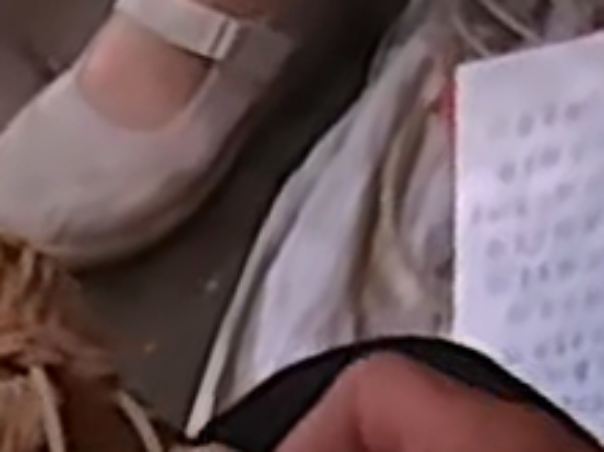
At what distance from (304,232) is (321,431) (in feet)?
2.08

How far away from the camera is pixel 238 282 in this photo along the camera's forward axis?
3.519ft

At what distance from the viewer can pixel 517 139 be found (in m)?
1.03

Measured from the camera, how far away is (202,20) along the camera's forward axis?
42.39 inches

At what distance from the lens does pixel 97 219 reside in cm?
105.9

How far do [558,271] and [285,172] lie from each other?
198 millimetres

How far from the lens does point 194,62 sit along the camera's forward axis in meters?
1.08

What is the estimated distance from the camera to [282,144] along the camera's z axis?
3.826 ft

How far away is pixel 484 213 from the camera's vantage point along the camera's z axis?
102.8 cm

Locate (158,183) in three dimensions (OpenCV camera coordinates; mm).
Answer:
(-74, -22, 1067)

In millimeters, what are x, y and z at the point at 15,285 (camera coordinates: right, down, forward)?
(-70, 15, 509)

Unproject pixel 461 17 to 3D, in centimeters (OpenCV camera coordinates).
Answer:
(8.8, -11.5, 113.6)

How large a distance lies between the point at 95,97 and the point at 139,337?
0.430ft

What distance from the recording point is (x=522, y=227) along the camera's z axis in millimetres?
1012

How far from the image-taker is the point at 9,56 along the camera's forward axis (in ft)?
3.83
